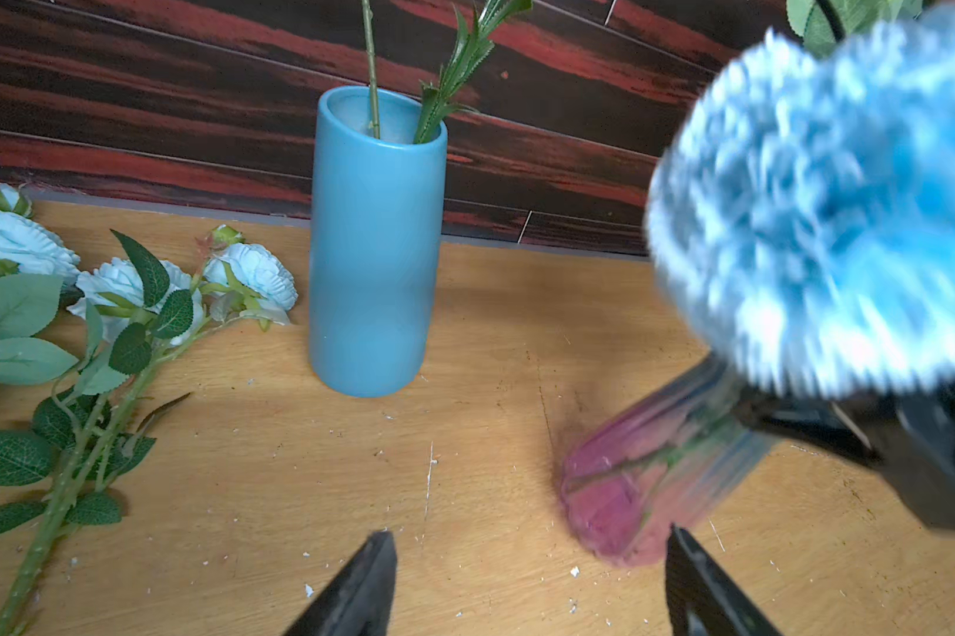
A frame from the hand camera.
TCP to the blue vase seen at (376, 179) along tool axis (inches): 6.8
alignment offset from the gripper axis to the blue vase seen at (376, 179) (inches; positive means right and up): [-3.2, 2.2]
